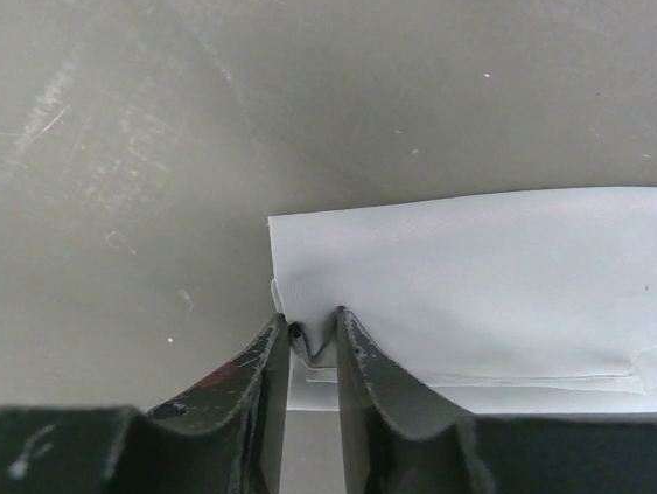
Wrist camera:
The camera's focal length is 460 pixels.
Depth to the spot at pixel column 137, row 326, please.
14.4 centimeters
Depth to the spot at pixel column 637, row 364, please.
17.4 centimeters
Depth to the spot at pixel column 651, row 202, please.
14.8 centimeters
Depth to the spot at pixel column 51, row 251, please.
13.1 centimeters
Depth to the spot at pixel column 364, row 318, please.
15.3 centimeters
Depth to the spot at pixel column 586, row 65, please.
13.0 centimeters
